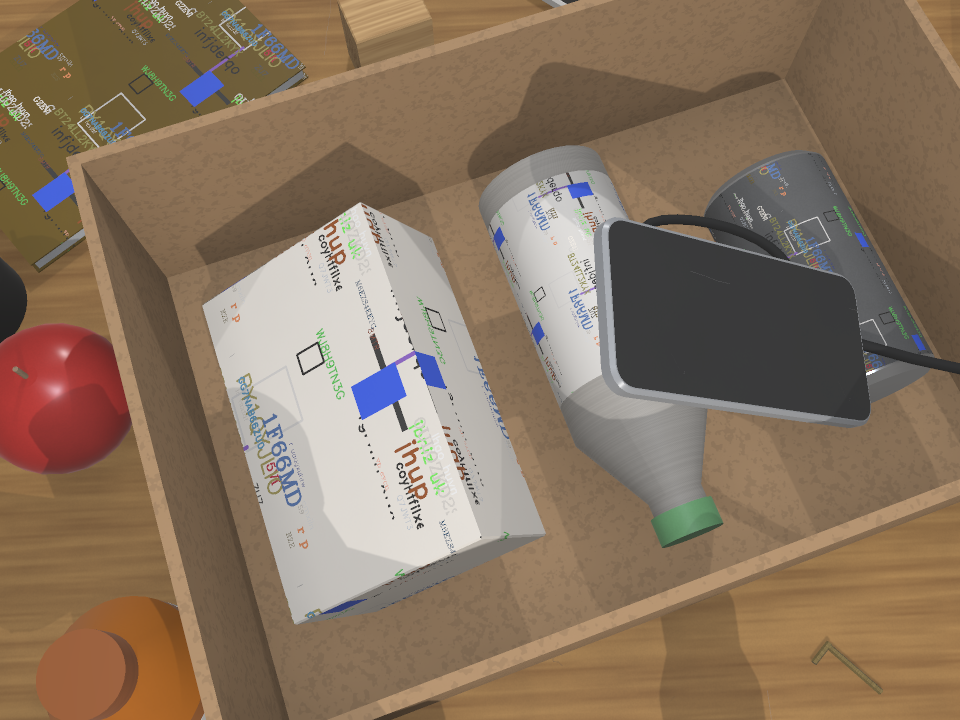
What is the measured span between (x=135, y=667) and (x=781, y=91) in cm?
45.4

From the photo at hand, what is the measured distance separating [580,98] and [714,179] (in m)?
0.094

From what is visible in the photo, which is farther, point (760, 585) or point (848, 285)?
point (760, 585)

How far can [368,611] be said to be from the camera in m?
0.449

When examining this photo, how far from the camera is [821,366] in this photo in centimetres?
40.6

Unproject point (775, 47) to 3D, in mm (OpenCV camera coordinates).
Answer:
(161, -171, 525)

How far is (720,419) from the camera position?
1.614ft

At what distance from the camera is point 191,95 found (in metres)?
0.552

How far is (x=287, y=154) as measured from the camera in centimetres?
45.7

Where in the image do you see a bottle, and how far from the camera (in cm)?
[121,665], 32.5 cm

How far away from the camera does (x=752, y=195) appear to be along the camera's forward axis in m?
0.468

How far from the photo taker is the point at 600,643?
458 millimetres

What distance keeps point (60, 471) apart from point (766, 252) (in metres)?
0.352

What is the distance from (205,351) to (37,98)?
18.8cm

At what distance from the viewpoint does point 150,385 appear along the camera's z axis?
39.9 cm

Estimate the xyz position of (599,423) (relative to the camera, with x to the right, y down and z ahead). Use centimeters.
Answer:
(5.4, 2.9, 43.2)

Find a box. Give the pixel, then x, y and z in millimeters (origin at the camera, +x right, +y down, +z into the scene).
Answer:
(366,419), at (-48, 25, 404)

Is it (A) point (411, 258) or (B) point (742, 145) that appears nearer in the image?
(A) point (411, 258)

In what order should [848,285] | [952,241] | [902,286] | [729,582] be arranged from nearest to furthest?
[729,582]
[848,285]
[952,241]
[902,286]
